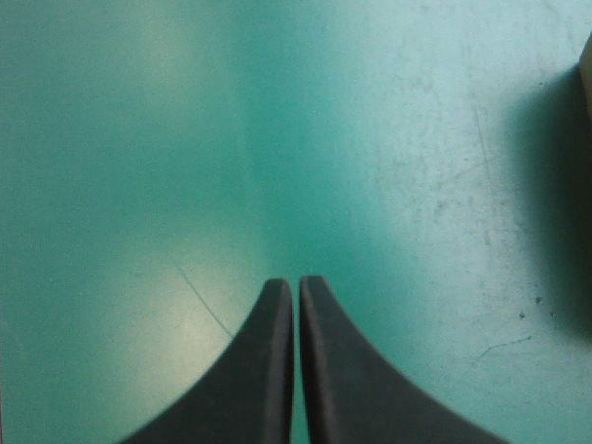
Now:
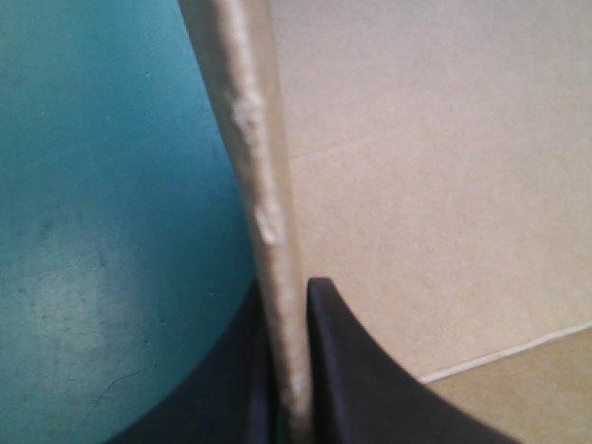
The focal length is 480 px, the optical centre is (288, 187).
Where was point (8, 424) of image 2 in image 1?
hidden
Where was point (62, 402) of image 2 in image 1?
[443, 359]
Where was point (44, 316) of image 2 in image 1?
[433, 283]
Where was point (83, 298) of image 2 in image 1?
[467, 271]
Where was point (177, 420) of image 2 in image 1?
on the gripper
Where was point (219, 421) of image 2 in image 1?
on the gripper
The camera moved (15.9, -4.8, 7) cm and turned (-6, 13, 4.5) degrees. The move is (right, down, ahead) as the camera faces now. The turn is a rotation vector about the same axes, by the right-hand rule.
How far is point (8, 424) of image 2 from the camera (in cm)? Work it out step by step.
Match in image 1: hidden, so can't triangulate
Depth by eye ≈ 27.0 cm
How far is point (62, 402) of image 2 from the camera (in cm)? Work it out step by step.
Match in image 1: (443, 359)
Lens distortion: small
With the camera's turn undone = (443, 359) rotated by (6, -13, -4.5) degrees = (336, 290)
Disparity in x = 336 - 62 = 274 px
Pixels from centre = 336 - 288 = 48 px
Depth = (focal length * move right - pixels from centre * move ahead) / disparity = (480 * 15.9 - 48 * 7) / 274 = (7632 - 336) / 274 = 7296 / 274 = 26.6 cm
